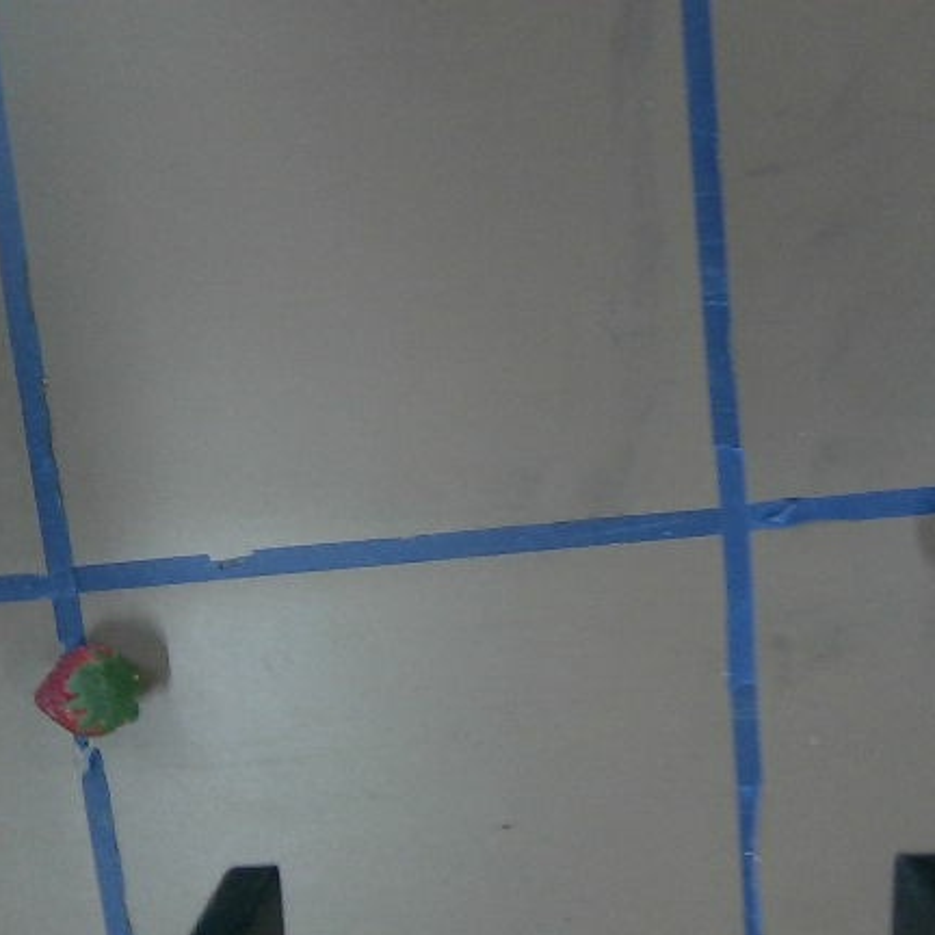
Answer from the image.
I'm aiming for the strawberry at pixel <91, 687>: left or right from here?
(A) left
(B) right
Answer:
(A) left
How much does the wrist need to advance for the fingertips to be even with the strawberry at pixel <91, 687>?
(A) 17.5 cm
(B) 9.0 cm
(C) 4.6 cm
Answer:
(A) 17.5 cm
